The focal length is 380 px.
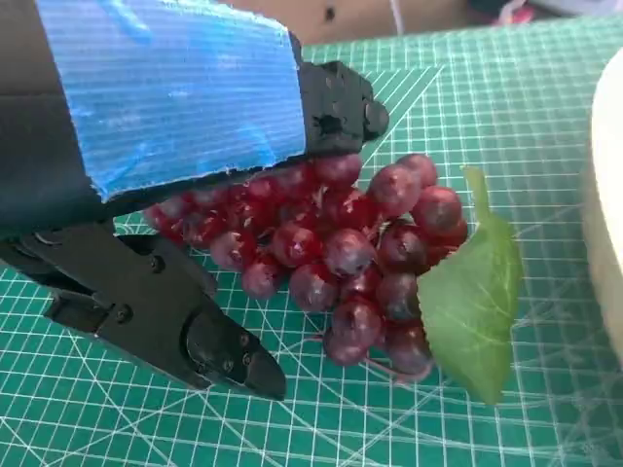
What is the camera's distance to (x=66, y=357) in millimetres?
189

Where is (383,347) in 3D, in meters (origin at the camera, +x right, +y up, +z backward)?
(0.028, -0.043, -0.145)

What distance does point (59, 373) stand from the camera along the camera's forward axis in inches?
7.26

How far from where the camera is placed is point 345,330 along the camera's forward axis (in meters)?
0.14

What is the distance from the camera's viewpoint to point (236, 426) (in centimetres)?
15.8

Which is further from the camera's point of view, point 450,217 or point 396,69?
point 396,69

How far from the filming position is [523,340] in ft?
0.52

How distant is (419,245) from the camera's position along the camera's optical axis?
140 millimetres

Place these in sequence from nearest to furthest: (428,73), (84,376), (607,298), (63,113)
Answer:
(63,113), (607,298), (84,376), (428,73)

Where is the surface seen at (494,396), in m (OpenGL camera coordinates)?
(0.056, -0.049, -0.115)

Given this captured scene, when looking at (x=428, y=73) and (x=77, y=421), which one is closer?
(x=77, y=421)

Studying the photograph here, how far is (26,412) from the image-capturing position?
17.6cm

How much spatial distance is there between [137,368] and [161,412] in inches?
1.01

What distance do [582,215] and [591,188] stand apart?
0.02 m

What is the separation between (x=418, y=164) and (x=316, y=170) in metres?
0.04

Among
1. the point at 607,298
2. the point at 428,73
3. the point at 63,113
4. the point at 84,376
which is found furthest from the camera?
the point at 428,73

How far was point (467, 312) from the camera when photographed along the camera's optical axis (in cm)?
11.4

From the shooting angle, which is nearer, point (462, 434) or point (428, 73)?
point (462, 434)

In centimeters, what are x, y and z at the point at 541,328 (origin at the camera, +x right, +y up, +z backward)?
(9.7, -3.9, -15.8)

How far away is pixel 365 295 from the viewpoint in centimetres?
14.1

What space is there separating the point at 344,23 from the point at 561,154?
6.211 feet

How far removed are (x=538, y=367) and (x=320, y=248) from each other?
0.324 feet

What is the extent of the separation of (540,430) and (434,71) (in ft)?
0.74
